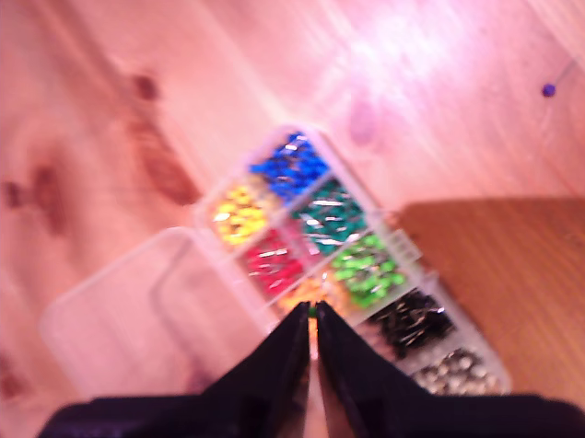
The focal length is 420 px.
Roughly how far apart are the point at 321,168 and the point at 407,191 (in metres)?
0.03

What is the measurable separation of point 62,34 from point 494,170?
200 mm

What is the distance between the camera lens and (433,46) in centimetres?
14.3

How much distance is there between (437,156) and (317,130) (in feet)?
0.15

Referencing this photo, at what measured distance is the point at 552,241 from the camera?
5.50 inches

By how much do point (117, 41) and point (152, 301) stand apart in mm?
122

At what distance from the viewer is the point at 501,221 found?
0.14 m

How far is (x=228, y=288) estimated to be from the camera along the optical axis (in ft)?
0.62

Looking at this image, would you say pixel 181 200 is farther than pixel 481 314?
Yes

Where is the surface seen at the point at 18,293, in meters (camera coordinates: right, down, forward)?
(-0.159, 0.043, 0.244)

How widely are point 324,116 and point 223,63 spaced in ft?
0.16

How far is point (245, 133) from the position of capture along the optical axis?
17.4 centimetres

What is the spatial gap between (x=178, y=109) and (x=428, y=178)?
4.33 inches

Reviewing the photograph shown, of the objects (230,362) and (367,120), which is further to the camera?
(230,362)

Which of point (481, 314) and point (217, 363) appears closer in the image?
point (481, 314)

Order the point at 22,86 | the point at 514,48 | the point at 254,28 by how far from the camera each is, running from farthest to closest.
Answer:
the point at 22,86, the point at 254,28, the point at 514,48

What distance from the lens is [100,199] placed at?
0.687 ft

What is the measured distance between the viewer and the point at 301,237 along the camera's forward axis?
0.16m

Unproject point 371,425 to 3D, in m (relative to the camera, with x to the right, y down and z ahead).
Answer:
(0.012, 0.031, 0.063)

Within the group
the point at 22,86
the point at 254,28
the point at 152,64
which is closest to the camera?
the point at 254,28

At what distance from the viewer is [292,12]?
6.23 inches

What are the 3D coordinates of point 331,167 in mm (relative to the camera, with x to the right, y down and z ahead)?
(14, -19, 152)

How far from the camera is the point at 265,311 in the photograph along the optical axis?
0.573ft
